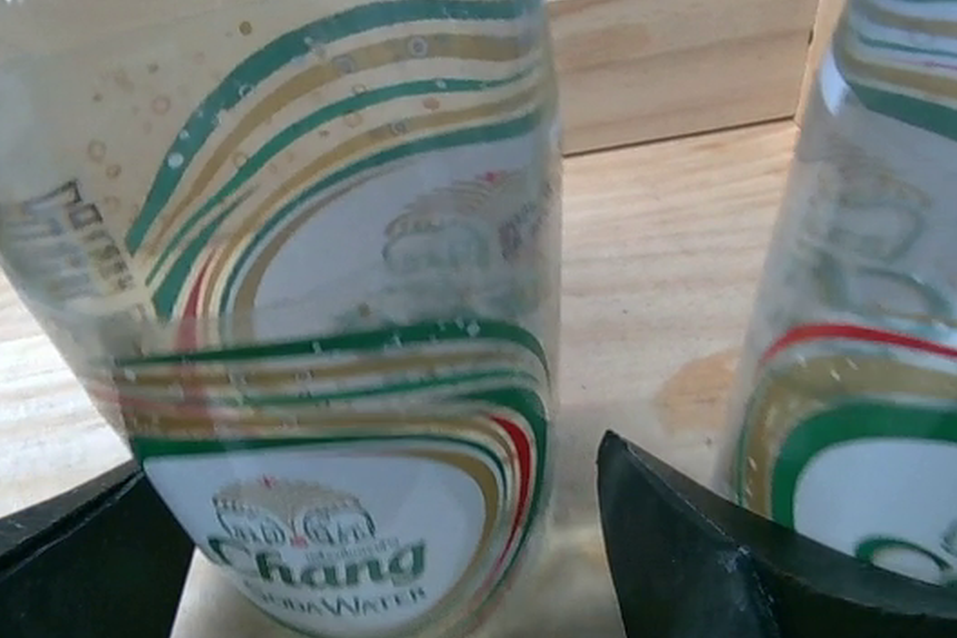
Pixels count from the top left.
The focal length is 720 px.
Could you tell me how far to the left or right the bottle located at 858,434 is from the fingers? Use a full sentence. Centering the tool tip on the bottle located at 858,434 calls for a sideways translation of 5.3 centimetres to the right.
